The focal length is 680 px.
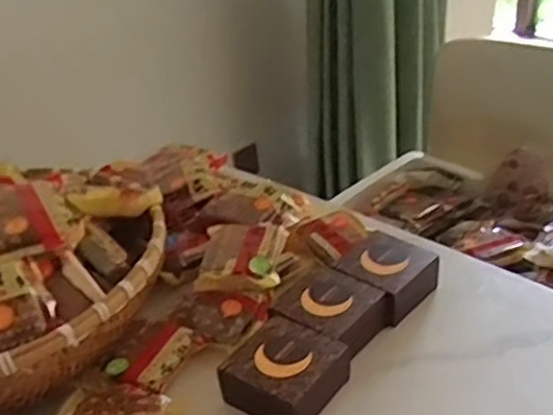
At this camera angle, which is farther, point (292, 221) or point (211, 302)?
point (292, 221)

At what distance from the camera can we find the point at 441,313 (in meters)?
0.695

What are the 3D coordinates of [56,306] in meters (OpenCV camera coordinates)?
(-0.183, 0.086, 0.599)

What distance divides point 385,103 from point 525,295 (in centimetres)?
88.6

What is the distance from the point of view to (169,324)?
67.0 cm

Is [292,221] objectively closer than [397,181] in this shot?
Yes

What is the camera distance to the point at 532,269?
0.871 m

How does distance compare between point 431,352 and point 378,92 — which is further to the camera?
point 378,92

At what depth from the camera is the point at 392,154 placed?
154.7 centimetres

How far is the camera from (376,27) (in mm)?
1473

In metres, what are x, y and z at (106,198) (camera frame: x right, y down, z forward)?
(-0.162, -0.006, 0.698)

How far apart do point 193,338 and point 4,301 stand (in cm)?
16.7

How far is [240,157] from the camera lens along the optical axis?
179.3 cm

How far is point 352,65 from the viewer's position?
153.7 cm

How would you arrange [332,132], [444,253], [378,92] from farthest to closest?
[332,132]
[378,92]
[444,253]

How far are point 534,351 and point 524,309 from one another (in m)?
0.068

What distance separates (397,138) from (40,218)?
1053 mm

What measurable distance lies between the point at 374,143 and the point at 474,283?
85.5 centimetres

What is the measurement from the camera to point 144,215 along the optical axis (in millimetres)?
754

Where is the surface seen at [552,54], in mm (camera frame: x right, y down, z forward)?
(436, -240, 1055)

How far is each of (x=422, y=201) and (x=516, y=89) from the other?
0.268 m

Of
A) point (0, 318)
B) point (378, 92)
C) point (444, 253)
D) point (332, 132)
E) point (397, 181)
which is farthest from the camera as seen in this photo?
point (332, 132)

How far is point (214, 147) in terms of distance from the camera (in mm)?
2243
